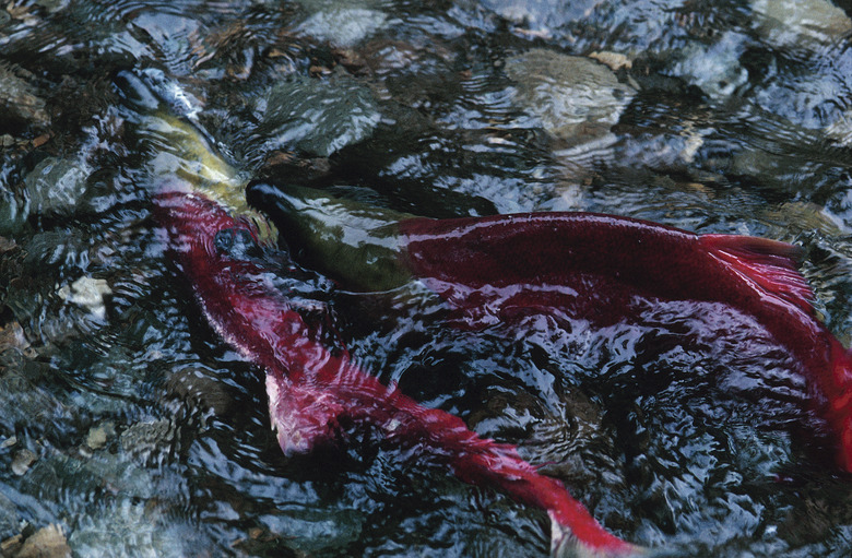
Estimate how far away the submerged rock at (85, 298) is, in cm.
385.2
